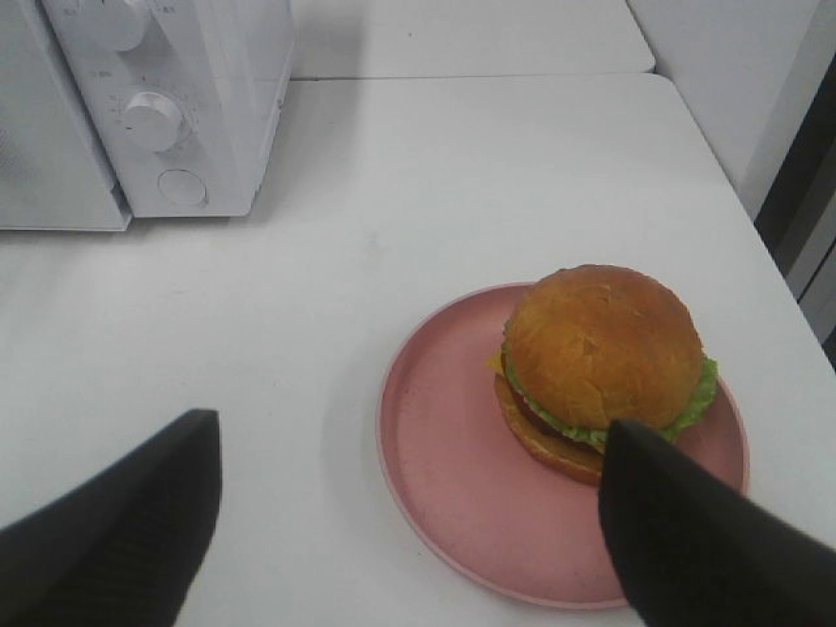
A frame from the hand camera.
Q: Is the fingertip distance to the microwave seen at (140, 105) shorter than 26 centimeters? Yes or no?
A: no
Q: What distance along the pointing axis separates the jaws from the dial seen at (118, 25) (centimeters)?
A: Estimated 32.8 centimeters.
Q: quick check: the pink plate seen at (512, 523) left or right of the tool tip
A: right
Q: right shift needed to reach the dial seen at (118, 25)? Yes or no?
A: no
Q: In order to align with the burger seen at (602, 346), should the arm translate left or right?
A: It's right for the burger seen at (602, 346).
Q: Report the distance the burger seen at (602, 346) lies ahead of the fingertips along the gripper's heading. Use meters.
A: About 0.189 meters.
